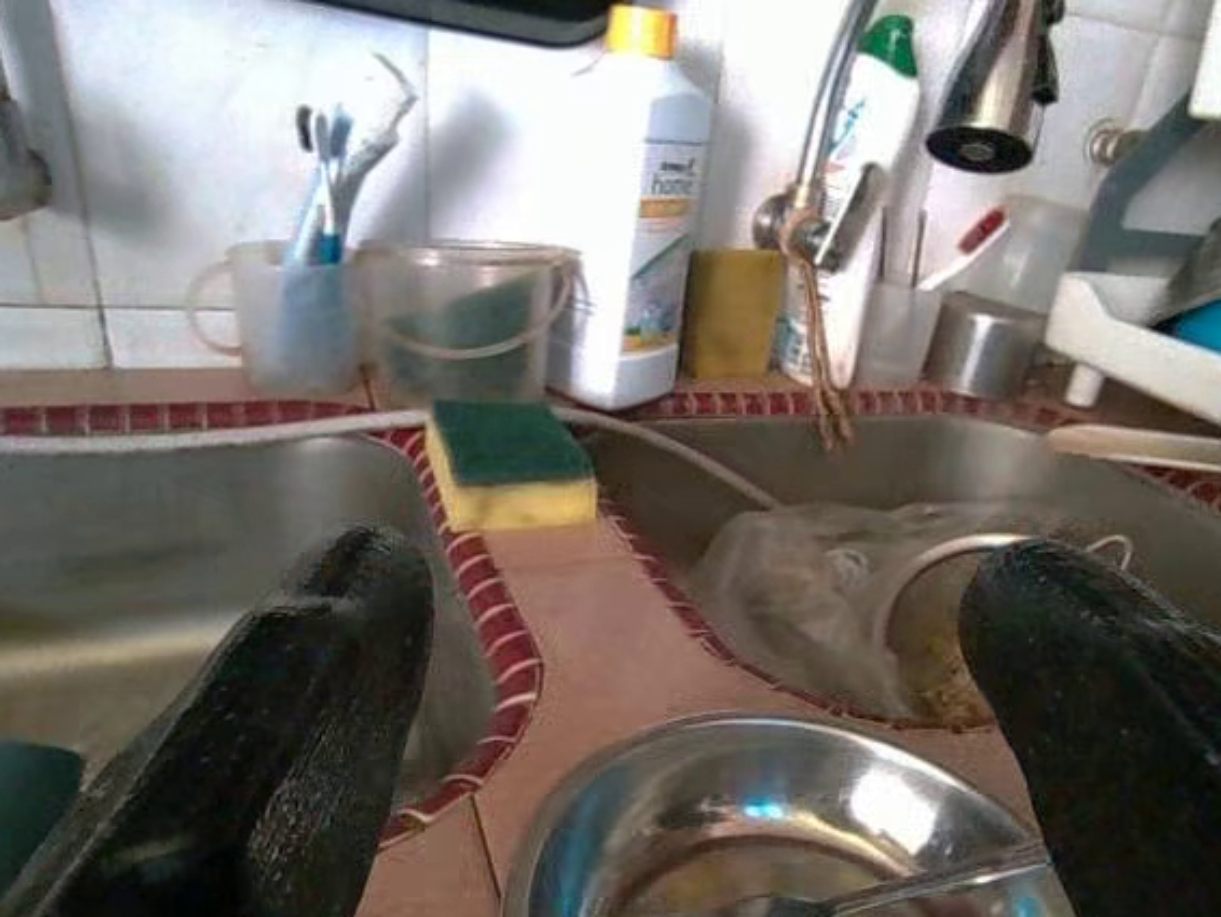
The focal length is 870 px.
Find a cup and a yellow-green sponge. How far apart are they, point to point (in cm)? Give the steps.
Cup: at (294, 311), depth: about 48.1 cm
Yellow-green sponge: at (510, 469), depth: about 39.8 cm
Difference across the image: about 16.1 cm
Depth difference = 48.1 - 39.8 = 8.3 cm
Straight-line distance = sqrt(difference across the image^2 + depth difference^2) = sqrt(16.1^2 + 8.3^2) = 18.1 cm
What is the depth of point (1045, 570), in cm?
9.1
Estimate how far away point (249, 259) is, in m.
0.482
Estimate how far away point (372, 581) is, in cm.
8.7
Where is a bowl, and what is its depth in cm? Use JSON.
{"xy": [710, 810], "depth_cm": 23.4}
